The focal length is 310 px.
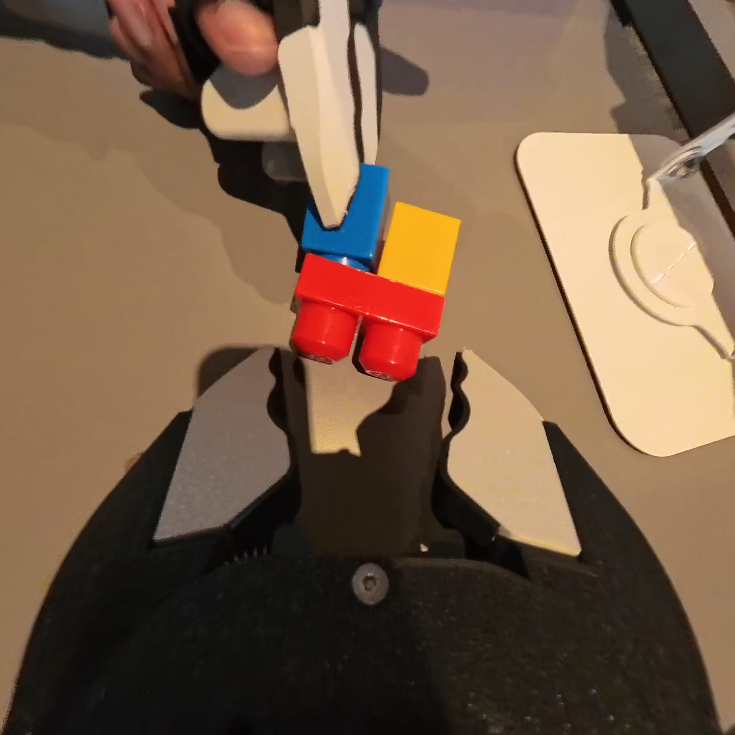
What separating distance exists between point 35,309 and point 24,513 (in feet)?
0.27

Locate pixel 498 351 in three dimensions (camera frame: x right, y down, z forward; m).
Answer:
(0.075, -0.009, 0.175)

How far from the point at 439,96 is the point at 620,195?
147mm

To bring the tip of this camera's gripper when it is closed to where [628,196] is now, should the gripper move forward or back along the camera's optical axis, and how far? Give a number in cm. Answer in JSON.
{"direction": "forward", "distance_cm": 7.9}

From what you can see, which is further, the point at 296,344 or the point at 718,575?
the point at 718,575

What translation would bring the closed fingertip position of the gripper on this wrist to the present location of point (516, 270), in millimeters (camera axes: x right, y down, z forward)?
(92, -52, 47)

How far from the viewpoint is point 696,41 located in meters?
0.30

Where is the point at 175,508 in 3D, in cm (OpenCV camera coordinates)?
(-4.0, 2.9, 6.4)

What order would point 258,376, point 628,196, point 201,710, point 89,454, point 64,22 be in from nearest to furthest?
point 201,710 → point 258,376 → point 89,454 → point 64,22 → point 628,196

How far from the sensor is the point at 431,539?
0.471ft

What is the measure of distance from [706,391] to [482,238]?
0.561ft

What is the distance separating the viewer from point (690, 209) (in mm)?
230

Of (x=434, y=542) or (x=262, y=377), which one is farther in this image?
(x=434, y=542)

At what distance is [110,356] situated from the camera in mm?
135

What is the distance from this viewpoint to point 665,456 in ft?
0.59

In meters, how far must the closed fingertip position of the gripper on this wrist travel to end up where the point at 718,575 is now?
0.23

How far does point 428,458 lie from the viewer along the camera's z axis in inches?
6.02

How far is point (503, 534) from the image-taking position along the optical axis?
0.06 meters

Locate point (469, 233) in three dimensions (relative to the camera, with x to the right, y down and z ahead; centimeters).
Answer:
(6.3, -8.3, 19.1)

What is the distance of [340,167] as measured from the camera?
0.12 m

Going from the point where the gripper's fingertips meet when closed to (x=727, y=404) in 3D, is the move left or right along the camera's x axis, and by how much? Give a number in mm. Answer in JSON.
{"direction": "right", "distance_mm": 227}

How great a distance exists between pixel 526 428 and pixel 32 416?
7.21 inches

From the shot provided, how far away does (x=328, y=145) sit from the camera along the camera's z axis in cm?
11.0

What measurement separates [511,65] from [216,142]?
0.23 metres

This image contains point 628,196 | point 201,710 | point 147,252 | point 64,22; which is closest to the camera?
point 201,710

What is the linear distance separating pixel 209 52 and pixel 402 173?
11.0 cm

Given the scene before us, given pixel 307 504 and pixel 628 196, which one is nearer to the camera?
pixel 307 504
